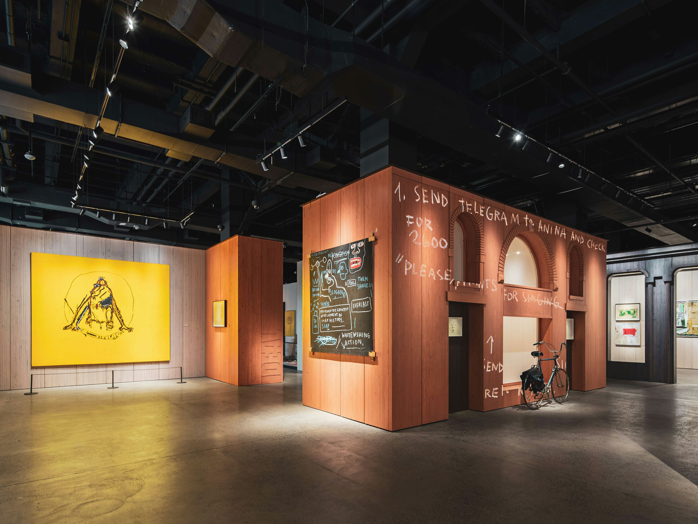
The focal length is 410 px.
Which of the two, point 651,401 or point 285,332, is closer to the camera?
point 651,401

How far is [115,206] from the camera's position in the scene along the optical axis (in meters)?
12.1

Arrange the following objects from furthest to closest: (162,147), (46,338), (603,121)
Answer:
(46,338) > (162,147) > (603,121)

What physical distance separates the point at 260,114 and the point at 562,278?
722 centimetres

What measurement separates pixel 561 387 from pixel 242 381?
280 inches

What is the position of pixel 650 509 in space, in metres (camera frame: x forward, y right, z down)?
(3.33, 2.49, 2.04)

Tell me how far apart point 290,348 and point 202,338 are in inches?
356

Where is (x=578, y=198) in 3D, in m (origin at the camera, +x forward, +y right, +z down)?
(9.01, 5.08, -1.39)

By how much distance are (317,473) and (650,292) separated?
461 inches

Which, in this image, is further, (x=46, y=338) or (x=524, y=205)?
(x=524, y=205)

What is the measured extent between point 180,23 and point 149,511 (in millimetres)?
4336

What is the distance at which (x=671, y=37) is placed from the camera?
223 inches

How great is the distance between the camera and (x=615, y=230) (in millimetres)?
12099

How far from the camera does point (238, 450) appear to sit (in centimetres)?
487

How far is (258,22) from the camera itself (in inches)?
162

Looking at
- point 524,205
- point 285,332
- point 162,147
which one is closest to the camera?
point 162,147

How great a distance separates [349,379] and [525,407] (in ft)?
11.3

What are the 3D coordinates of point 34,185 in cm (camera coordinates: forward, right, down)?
(1033, -778, -188)

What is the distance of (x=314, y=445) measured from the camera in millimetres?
5040

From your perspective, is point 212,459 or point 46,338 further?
point 46,338

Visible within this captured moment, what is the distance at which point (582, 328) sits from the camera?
9474 mm

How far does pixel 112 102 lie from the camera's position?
628 centimetres

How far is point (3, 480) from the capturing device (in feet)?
13.1
